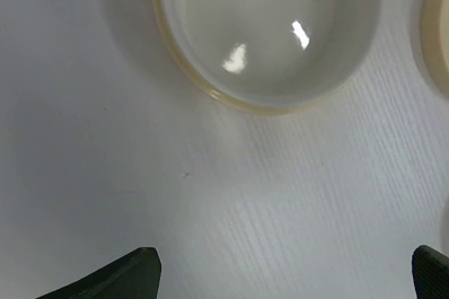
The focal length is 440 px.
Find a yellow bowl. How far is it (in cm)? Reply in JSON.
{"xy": [271, 18], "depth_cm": 25.2}
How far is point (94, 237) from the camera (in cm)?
26.4
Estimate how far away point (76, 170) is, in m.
0.253
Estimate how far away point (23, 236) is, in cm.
25.5
